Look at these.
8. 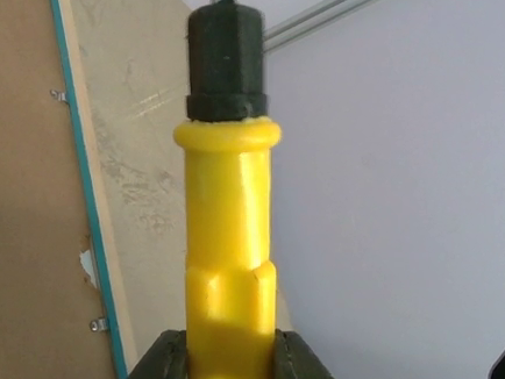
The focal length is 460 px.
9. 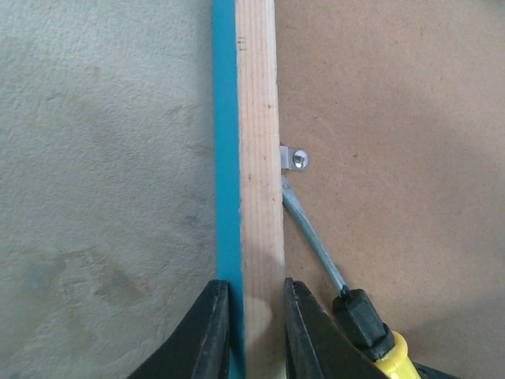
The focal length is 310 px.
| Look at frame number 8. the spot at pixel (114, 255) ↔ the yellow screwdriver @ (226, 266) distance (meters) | 0.269 |
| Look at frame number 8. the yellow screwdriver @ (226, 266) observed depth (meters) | 0.083 |
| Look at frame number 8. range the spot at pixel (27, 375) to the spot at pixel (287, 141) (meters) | 0.600 |
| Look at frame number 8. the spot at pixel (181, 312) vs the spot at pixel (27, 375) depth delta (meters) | 0.172 |
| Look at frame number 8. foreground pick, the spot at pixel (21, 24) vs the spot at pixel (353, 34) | spot at pixel (21, 24) |
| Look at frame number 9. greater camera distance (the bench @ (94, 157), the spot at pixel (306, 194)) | spot at pixel (306, 194) |
